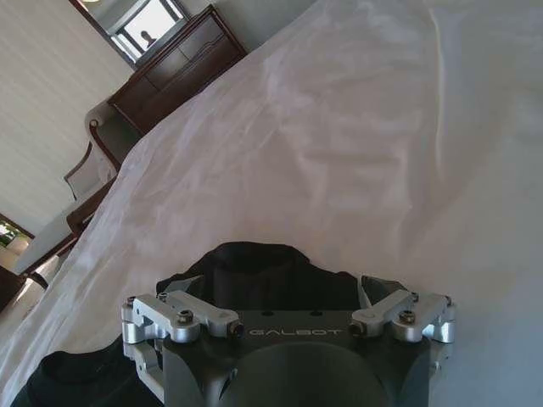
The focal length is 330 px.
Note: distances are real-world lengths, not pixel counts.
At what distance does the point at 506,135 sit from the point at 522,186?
0.175ft

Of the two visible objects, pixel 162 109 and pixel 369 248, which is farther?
pixel 162 109

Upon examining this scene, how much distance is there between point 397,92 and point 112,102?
2872 mm

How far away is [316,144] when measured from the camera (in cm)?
39.4

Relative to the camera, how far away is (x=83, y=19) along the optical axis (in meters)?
2.81

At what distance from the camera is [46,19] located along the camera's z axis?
2783mm

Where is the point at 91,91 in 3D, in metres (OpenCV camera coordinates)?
(-1.665, -1.073, 3.111)

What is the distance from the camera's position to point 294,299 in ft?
0.84

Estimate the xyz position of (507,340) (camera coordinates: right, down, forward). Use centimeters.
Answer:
(11.6, 6.6, 16.0)

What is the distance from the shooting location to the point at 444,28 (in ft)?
1.28

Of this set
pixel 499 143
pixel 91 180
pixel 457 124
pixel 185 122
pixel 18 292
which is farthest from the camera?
pixel 18 292

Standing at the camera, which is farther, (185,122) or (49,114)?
(49,114)

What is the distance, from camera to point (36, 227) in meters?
3.82

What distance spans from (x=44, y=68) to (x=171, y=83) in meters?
1.29

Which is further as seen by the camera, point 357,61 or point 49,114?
point 49,114

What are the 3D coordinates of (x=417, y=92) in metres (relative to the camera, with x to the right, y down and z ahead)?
(0.153, -0.115, 0.337)

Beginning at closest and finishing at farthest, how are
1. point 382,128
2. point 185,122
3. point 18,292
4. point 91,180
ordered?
point 382,128 → point 185,122 → point 91,180 → point 18,292

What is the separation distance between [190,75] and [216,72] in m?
0.21

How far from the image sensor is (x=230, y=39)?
2.56m

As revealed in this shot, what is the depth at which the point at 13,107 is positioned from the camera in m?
3.12

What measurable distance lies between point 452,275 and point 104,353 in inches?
13.37

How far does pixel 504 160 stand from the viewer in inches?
8.54

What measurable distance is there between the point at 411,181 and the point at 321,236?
0.09 m
